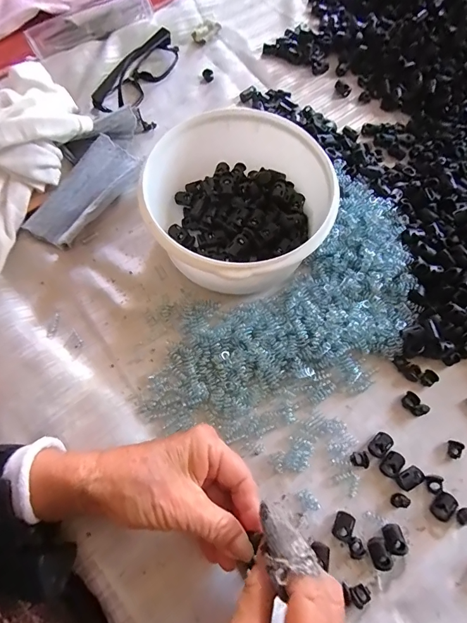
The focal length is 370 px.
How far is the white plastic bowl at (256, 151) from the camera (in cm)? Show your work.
Endpoints: (138, 200), (339, 200)
True span ≈ 18.0 cm
Apparent span = 339 − 138 = 201 px
Distance from the camera = focal length × true span / apparent span = 370 × 18.0 / 201 = 33.1 cm
